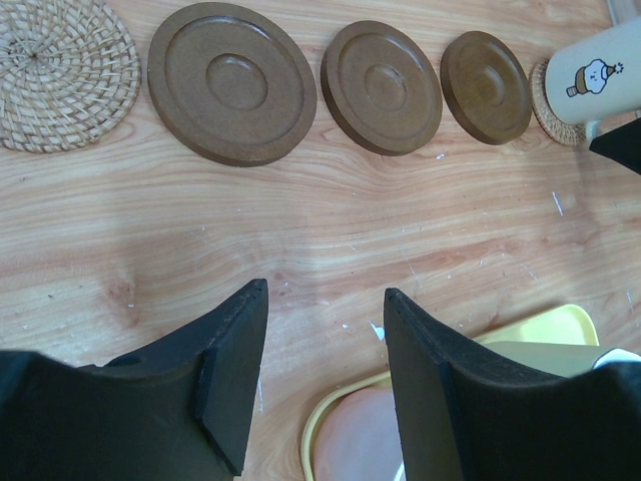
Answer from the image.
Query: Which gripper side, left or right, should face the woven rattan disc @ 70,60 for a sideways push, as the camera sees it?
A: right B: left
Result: B: left
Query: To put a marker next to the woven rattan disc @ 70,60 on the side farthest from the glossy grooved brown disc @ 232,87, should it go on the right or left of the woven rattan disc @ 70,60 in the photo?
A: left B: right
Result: A: left
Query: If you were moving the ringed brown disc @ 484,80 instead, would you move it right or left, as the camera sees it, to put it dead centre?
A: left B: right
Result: A: left
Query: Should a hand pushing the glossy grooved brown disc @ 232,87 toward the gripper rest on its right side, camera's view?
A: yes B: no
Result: B: no
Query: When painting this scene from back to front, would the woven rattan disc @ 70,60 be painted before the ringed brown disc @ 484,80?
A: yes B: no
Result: B: no
